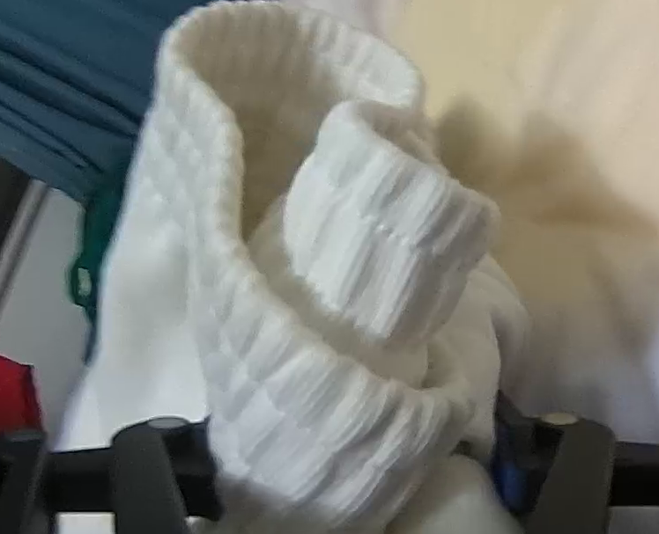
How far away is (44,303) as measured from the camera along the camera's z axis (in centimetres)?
170.3

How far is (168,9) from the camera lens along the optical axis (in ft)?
5.503

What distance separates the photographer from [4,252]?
65.39 inches

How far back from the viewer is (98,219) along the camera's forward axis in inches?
56.23

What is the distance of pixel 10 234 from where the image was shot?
1.666 m

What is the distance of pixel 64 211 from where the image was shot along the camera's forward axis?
170.0cm

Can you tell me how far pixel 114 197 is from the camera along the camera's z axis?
1.450 m

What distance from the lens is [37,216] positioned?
5.495ft

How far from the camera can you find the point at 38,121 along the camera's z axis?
156.3cm
